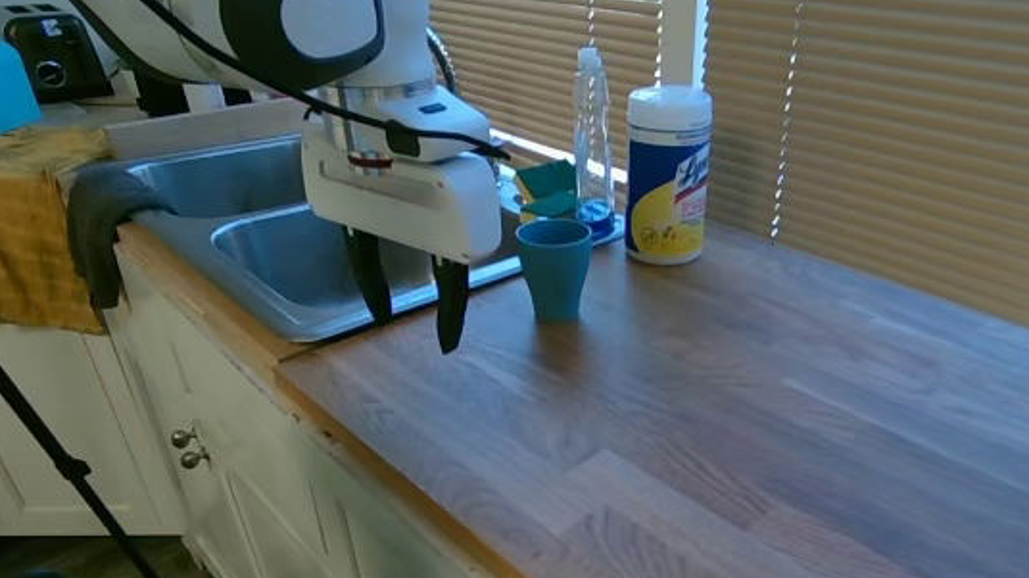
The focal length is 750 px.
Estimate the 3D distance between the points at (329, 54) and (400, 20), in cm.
7.9
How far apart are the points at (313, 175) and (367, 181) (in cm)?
6.8
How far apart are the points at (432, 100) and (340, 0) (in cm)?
10.6
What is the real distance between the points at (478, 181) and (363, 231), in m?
0.150
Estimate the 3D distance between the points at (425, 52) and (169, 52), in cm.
16.3
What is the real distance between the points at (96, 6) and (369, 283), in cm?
27.1
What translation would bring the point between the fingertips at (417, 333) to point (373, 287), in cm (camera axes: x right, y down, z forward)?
-3.8, -4.1, -0.6
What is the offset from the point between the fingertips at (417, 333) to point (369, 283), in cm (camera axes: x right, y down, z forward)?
-4.0, -4.4, -1.0
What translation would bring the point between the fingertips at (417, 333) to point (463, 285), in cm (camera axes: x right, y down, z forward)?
5.2, -3.7, -5.4
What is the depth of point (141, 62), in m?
0.495
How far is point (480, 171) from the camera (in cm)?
55.1
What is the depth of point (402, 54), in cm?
52.6
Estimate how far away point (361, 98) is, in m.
0.528
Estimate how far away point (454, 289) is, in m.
0.614
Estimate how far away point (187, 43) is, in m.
0.451
